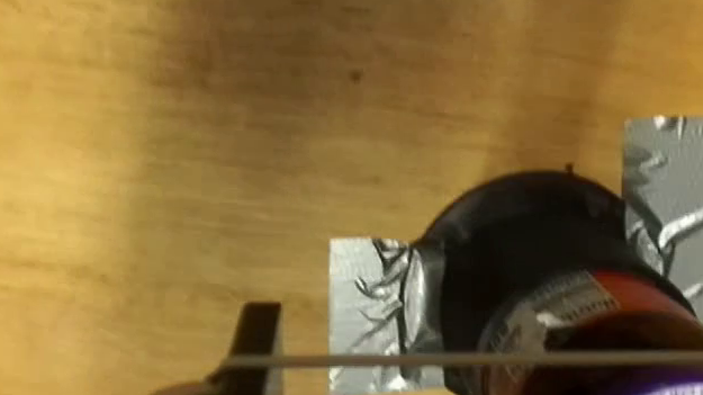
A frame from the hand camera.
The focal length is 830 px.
dist the surface at 564,61 to the surface at 325,268 (centimeters) ... 12.3
dist the surface at 304,98 to the surface at 359,15 (centimeters) ... 3.7
dist the surface at 494,352 to the surface at 126,278 (centimeters) ... 15.0
